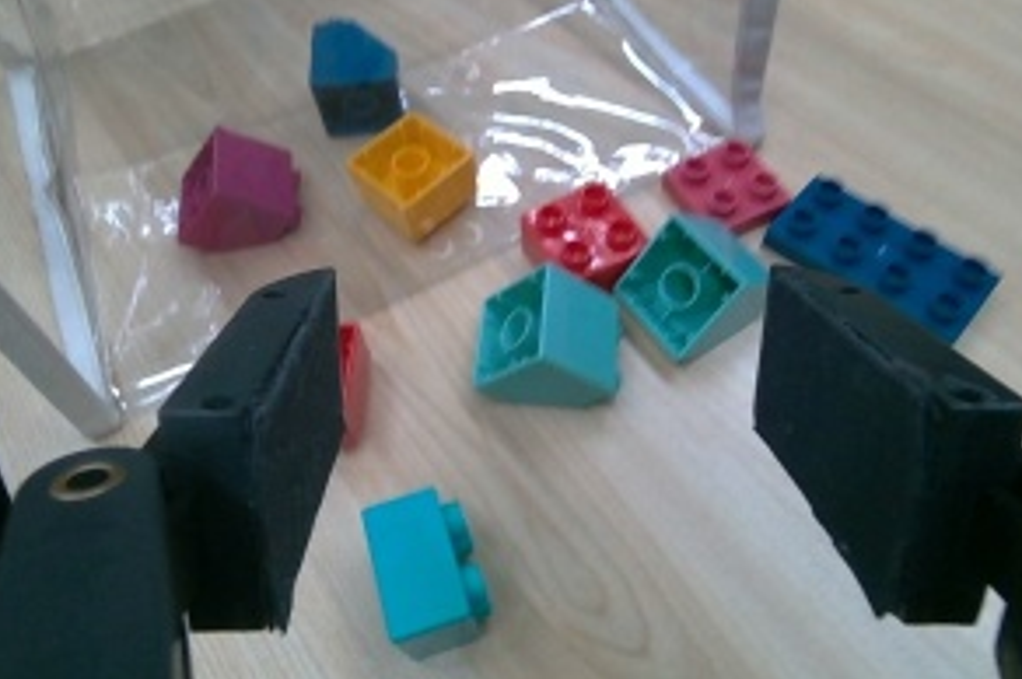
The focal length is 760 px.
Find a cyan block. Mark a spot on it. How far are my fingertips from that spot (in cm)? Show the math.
Where the fingertips would meet: pixel (545, 310), depth ≈ 11.2 cm
Cyan block: pixel (551, 323), depth ≈ 21.0 cm
Forward = object depth − fingertip depth = 21.0 − 11.2 = 9.8 cm
Right of the fingertips ≈ 0.9 cm
Down from the fingertips ≈ 0.9 cm
Straight-line distance = √(forward² + right² + down²) = √(9.8² + 0.9² + 0.9²) = 9.9 cm
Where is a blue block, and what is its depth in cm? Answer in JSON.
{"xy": [834, 232], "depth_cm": 24.4}
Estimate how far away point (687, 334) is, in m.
0.231
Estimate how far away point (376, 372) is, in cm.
23.9
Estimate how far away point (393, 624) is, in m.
0.167
